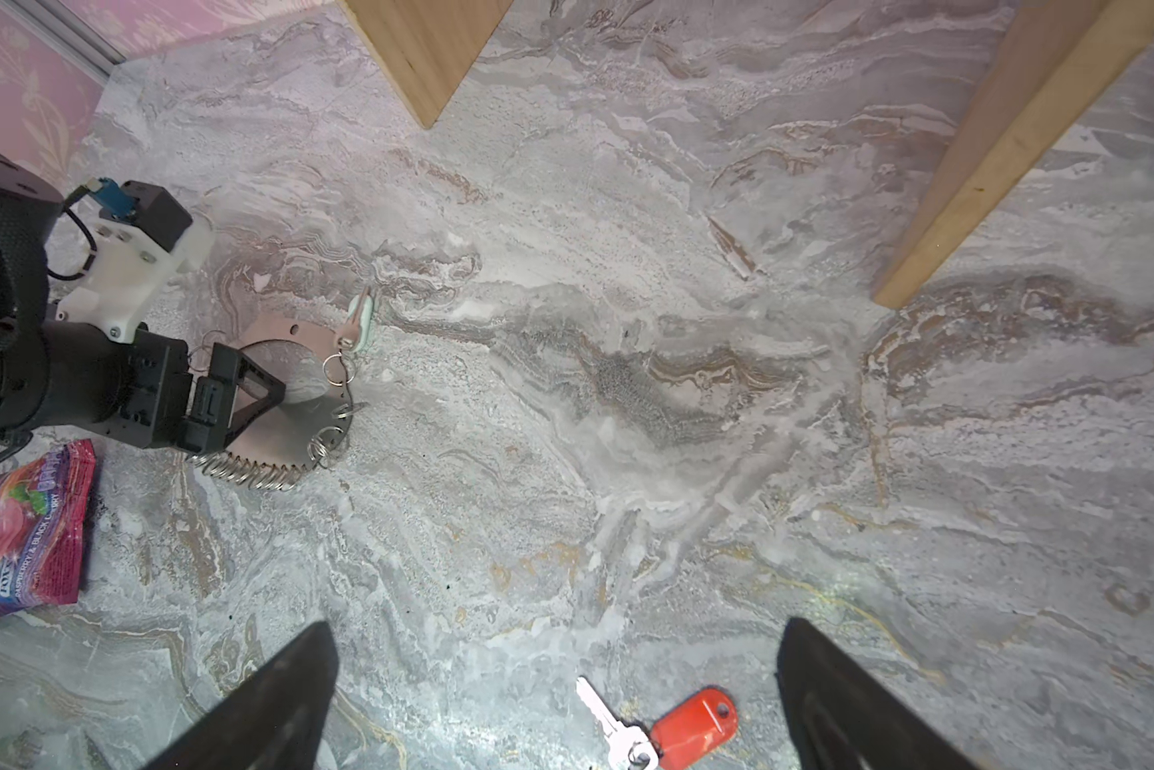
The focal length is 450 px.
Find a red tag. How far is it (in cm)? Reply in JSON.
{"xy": [699, 725], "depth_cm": 22.9}
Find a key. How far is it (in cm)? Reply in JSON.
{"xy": [632, 755], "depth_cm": 23.6}
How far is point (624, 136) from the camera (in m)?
0.344
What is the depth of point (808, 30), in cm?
32.3
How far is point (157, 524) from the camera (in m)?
0.372
